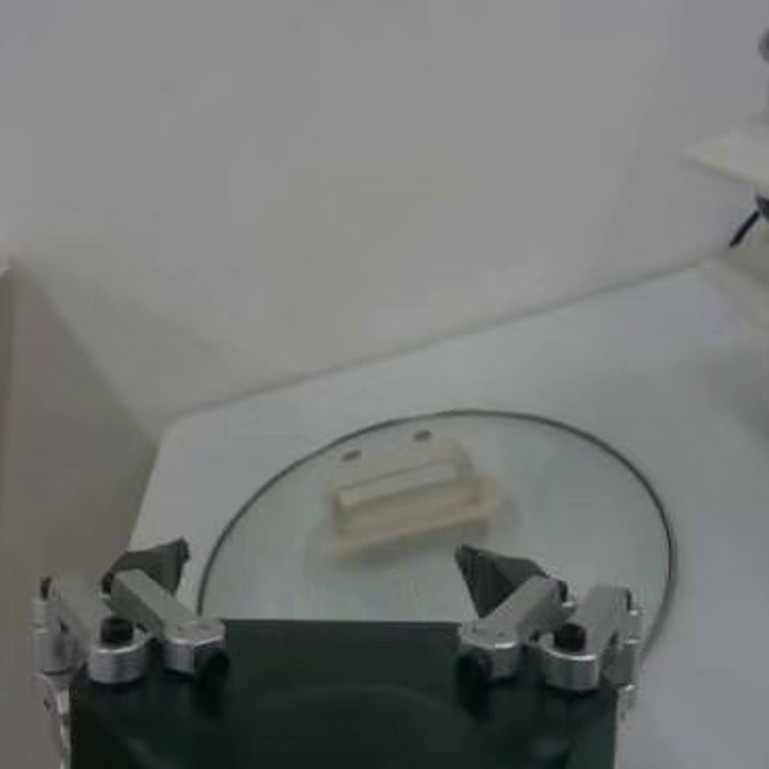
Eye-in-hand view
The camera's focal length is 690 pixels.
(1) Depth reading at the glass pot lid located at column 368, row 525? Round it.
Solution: 40 centimetres
